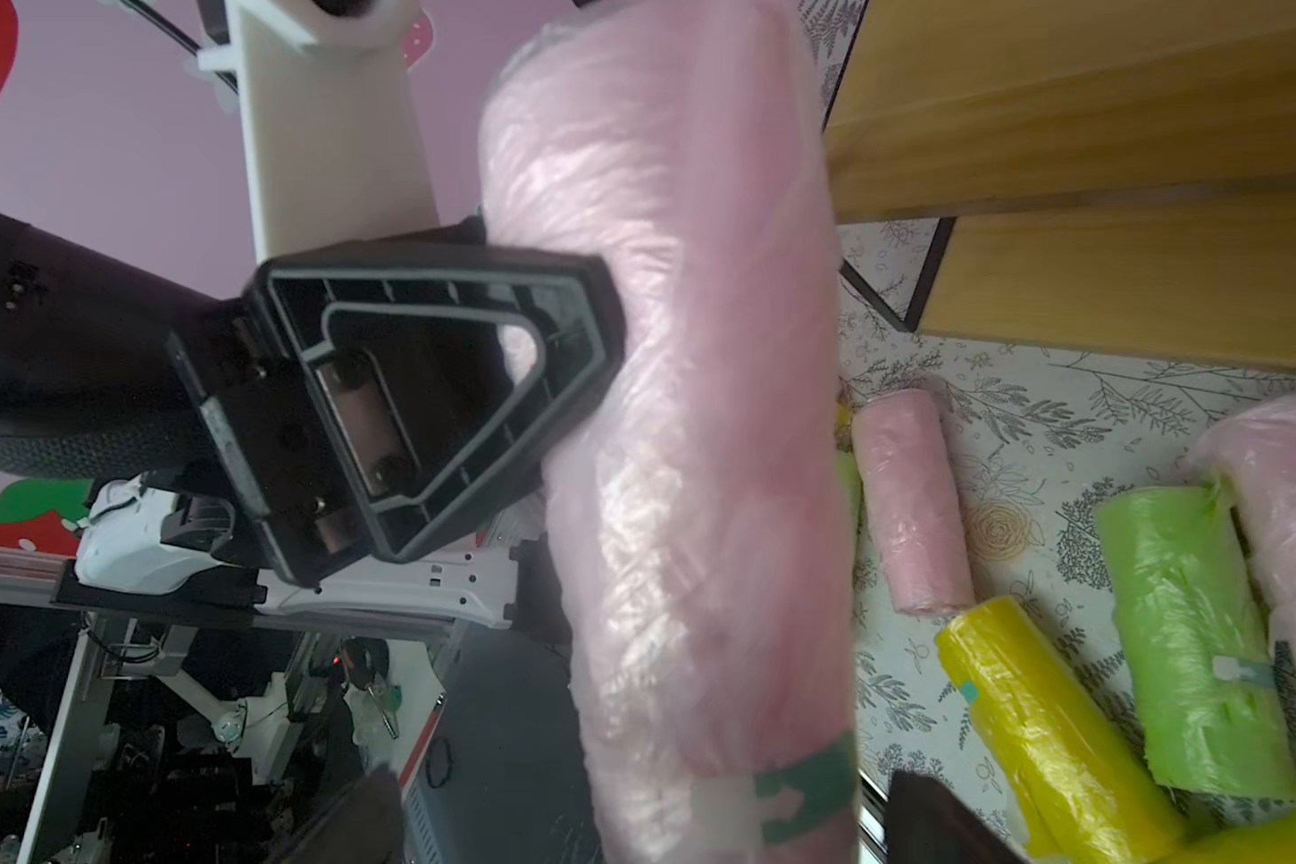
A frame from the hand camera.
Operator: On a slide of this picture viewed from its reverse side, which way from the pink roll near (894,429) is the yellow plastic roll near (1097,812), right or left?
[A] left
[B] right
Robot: A
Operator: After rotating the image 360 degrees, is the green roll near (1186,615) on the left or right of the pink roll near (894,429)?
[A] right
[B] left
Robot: A
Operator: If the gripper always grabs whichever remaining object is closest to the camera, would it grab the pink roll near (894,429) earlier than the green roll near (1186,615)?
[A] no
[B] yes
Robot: A
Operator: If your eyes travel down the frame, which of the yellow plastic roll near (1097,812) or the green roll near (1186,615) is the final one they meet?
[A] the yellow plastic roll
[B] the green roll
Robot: A
